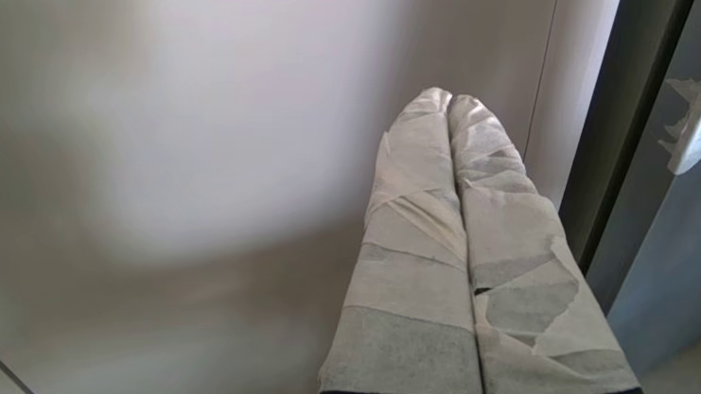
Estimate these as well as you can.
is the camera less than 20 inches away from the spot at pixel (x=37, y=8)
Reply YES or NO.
YES
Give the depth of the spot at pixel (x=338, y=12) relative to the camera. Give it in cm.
36.2
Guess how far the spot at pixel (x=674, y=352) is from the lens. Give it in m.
1.016
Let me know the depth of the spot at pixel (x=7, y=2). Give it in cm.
28.6
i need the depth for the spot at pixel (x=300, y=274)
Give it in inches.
21.0
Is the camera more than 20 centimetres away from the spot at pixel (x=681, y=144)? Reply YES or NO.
YES
